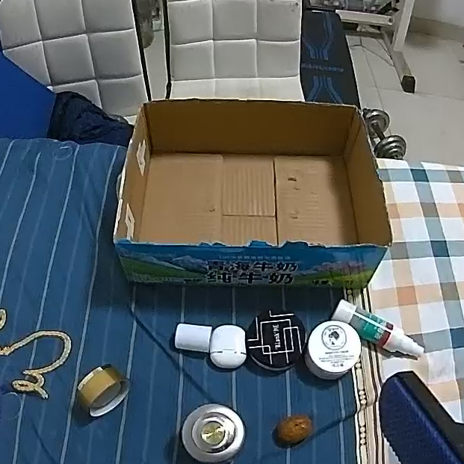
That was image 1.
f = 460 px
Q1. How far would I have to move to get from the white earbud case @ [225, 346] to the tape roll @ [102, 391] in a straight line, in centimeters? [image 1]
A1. Just about 14.7 cm.

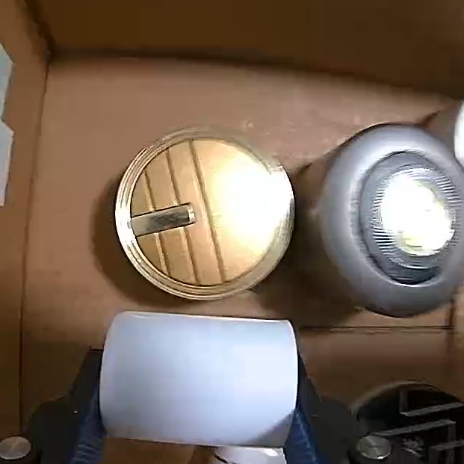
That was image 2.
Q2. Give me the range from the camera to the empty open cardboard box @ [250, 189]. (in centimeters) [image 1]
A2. The empty open cardboard box @ [250, 189] sits about 64.9 cm away.

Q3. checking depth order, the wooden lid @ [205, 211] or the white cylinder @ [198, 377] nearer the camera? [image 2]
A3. The white cylinder is nearer the lens.

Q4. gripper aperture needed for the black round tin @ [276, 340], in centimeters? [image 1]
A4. roughly 7.0 cm

